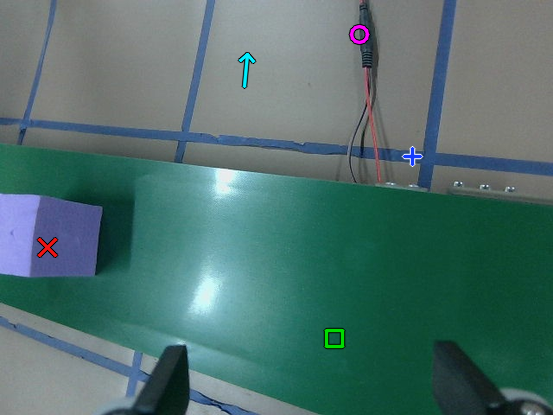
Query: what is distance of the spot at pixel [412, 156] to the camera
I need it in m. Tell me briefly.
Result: 0.329 m.
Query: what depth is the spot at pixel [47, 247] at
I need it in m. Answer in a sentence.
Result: It's roughly 0.299 m from the lens.
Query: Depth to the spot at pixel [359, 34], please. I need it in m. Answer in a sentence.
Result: It's roughly 0.363 m from the lens.
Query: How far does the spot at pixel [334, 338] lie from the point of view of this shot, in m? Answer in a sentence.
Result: The depth is 0.261 m.
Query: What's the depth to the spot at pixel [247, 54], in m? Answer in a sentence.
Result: I'd estimate 0.403 m.
